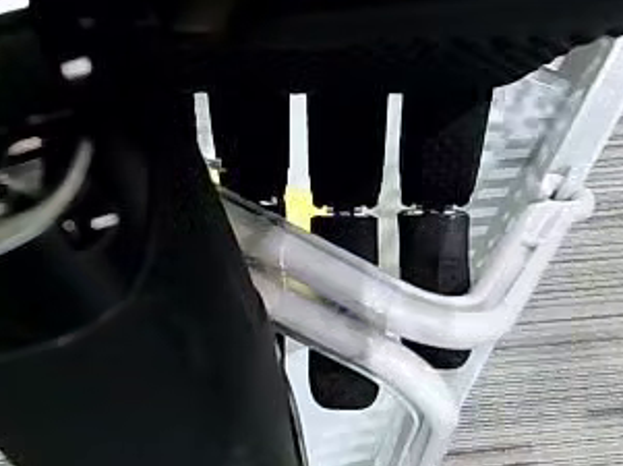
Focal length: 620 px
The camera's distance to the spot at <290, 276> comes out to 106 mm.
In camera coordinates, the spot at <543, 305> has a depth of 676 mm.
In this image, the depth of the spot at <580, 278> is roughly 692 mm.
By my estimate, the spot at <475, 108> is 103 mm from the camera.
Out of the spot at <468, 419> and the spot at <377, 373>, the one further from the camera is the spot at <468, 419>.
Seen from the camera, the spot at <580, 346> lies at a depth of 661 mm.
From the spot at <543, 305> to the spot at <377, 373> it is 617 mm.
